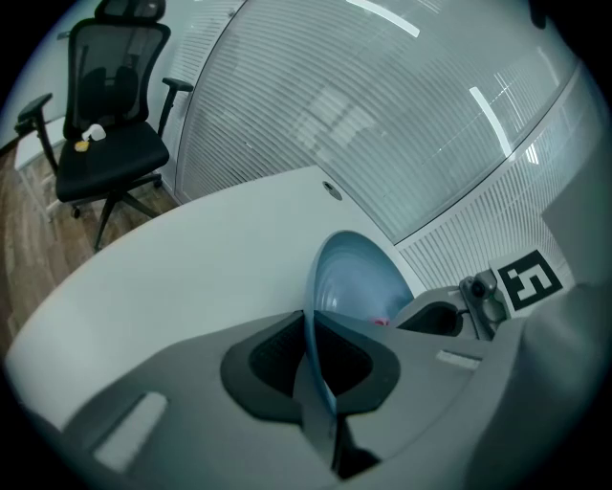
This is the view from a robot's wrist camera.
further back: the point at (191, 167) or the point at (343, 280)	the point at (191, 167)
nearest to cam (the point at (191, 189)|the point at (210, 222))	the point at (210, 222)
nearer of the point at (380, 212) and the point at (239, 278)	the point at (239, 278)
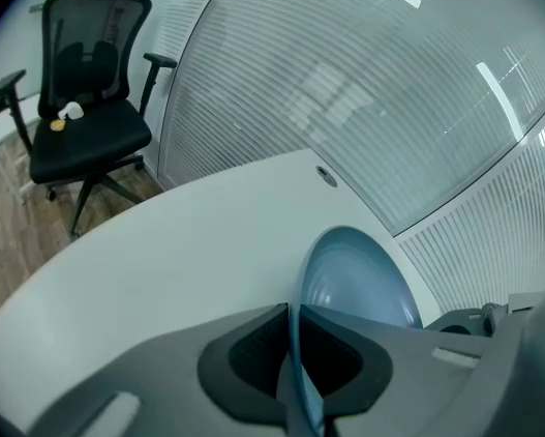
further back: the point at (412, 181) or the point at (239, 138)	the point at (239, 138)
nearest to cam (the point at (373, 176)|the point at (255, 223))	the point at (255, 223)
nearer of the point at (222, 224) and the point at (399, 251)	the point at (222, 224)
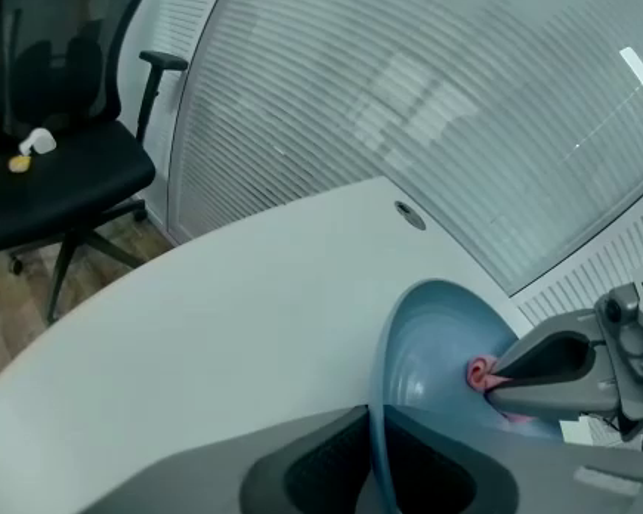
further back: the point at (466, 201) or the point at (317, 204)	the point at (466, 201)
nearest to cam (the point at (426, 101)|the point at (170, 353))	the point at (170, 353)
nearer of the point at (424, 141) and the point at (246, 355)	the point at (246, 355)
